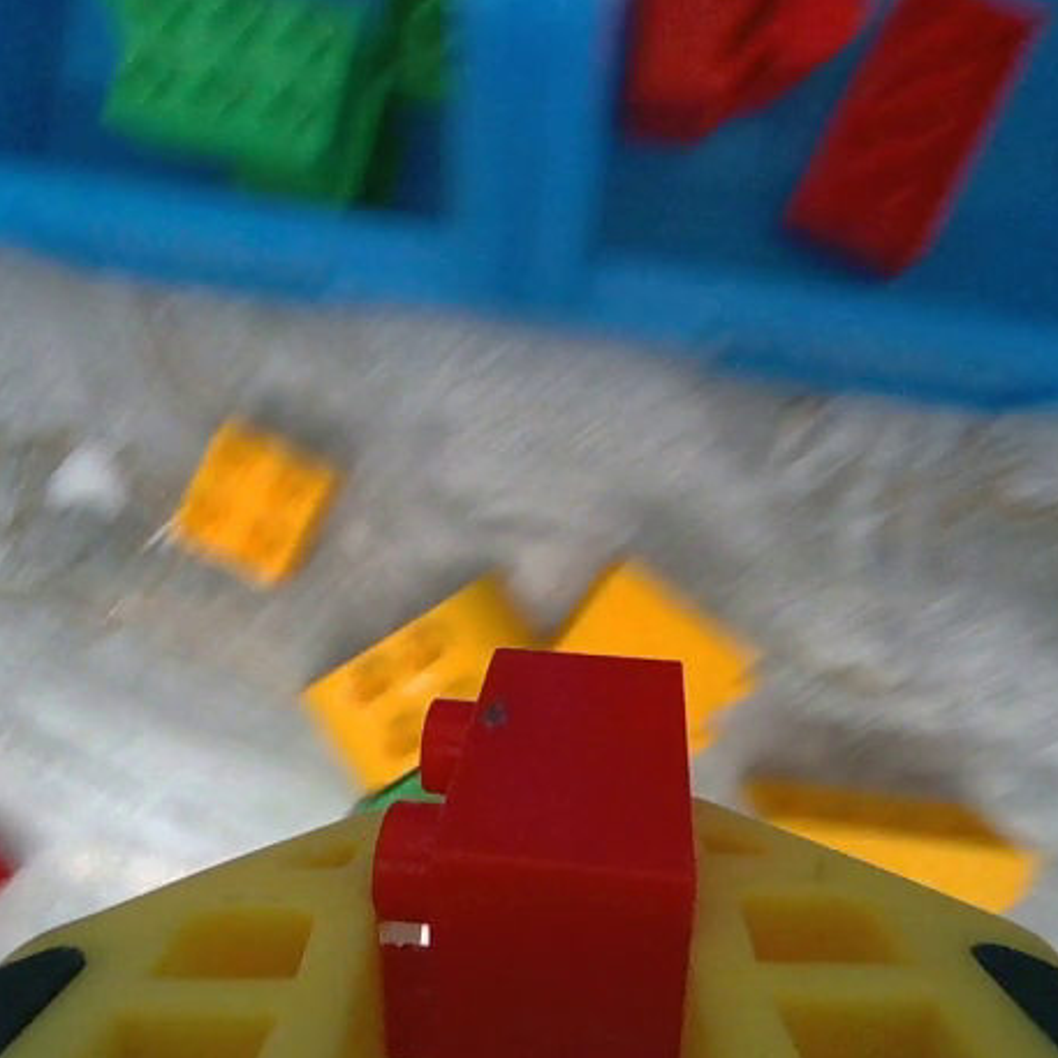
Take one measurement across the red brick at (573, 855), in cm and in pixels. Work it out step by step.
Physical size ≈ 2.5 cm
Opposite edges: (373, 855), (693, 855)
Size in pixels = 693 − 373 = 320 px
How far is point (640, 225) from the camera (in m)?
0.237
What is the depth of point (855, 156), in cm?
21.2
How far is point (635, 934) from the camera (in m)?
0.063
